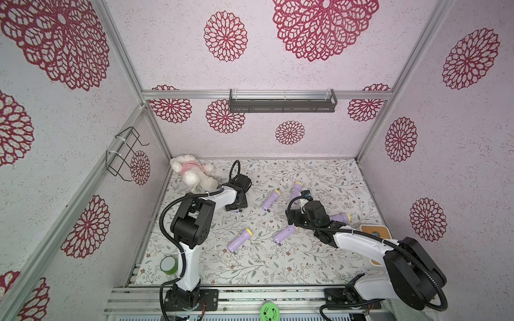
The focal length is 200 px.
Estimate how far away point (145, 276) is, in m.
0.809
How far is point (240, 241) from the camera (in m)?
0.880
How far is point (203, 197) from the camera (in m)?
0.582
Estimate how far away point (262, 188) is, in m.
1.093
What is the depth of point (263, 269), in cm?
82.9
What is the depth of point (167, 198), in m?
1.055
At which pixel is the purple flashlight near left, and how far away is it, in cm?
(247, 233), 88.9 cm
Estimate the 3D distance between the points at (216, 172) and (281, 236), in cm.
53.3
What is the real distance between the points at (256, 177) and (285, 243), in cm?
41.0
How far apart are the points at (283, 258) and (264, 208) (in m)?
0.245
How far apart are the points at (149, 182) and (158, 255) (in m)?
0.386
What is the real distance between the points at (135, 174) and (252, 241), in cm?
62.8
